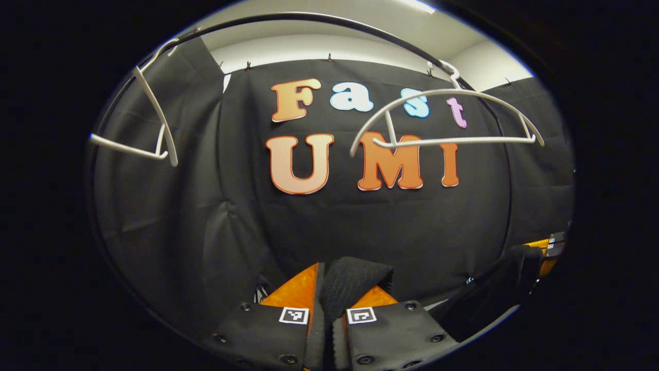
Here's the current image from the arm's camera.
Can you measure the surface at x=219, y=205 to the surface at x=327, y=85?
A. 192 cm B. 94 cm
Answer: B.
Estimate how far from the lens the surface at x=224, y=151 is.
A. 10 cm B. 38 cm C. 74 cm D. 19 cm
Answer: C.
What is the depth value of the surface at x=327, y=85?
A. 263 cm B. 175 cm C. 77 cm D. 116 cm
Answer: C.
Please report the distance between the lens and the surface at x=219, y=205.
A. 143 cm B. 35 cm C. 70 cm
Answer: C.
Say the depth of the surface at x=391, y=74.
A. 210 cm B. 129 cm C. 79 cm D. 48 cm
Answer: C.
